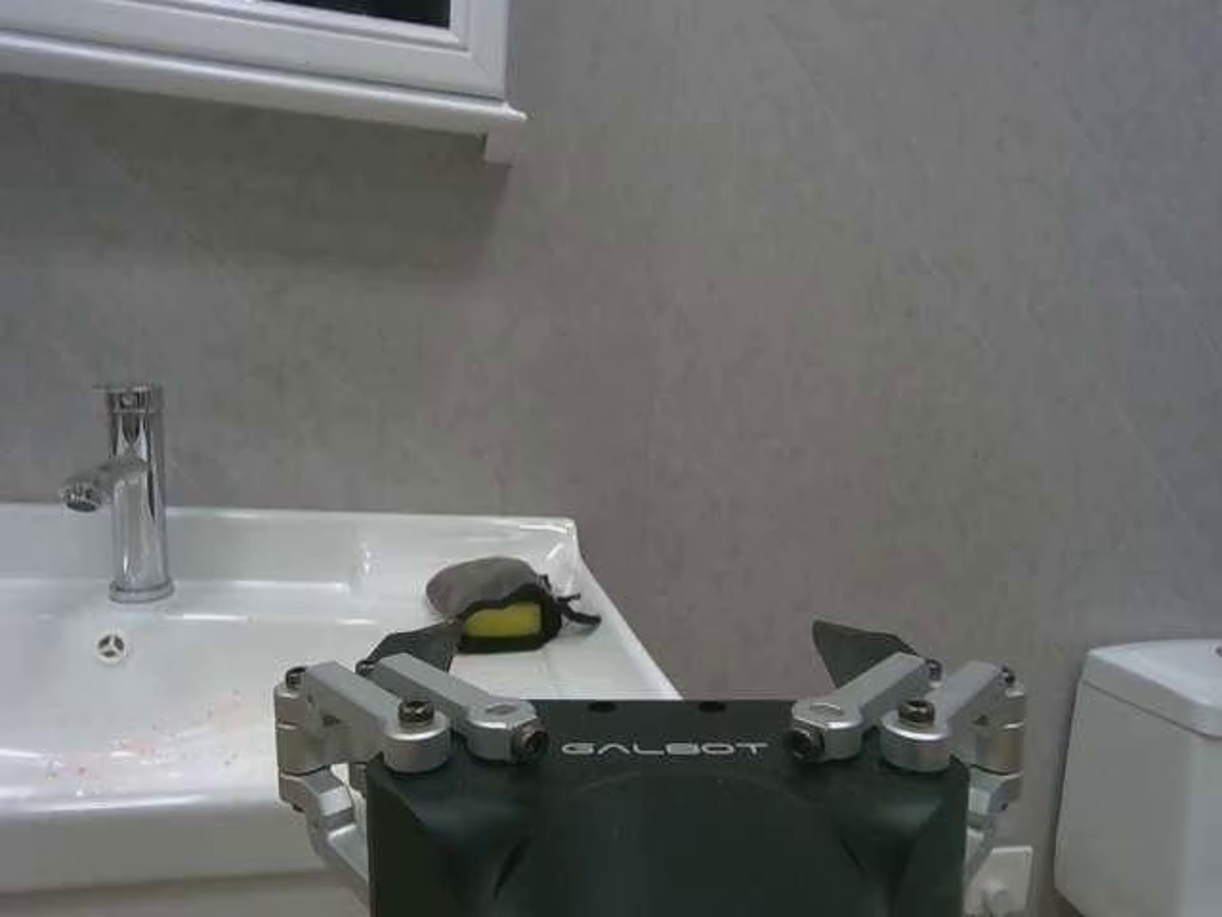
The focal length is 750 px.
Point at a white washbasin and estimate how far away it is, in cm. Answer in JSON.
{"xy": [138, 755], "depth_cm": 60.0}
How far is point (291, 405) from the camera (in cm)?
73.9
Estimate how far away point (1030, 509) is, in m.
0.925
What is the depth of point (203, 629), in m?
0.631
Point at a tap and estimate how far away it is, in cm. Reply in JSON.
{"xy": [125, 482], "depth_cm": 63.1}
